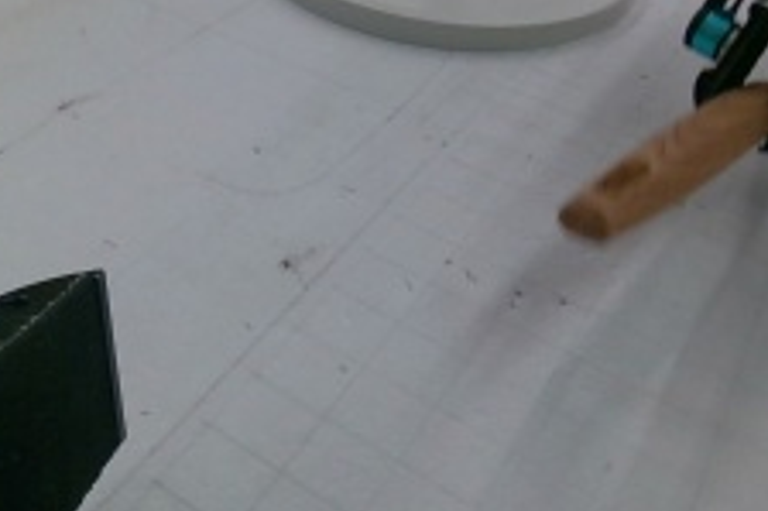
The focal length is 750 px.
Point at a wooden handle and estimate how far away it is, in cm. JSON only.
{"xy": [721, 132], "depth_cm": 22.4}
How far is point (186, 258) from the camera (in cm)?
23.6
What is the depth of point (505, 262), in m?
0.250
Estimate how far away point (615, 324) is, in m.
0.235
